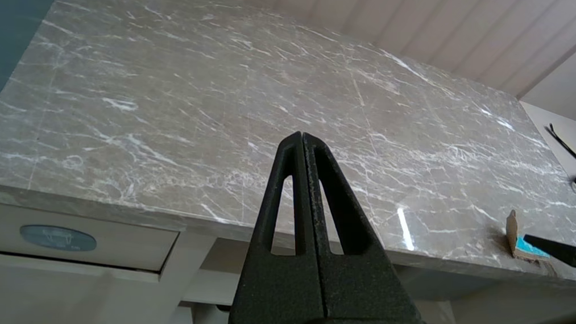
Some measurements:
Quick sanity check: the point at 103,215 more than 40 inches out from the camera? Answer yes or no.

no

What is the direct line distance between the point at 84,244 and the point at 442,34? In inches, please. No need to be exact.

32

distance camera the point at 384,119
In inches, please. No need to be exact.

26

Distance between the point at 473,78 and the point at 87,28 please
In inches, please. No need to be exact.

34

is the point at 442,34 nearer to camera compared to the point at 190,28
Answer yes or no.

no

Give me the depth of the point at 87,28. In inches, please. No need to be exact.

20

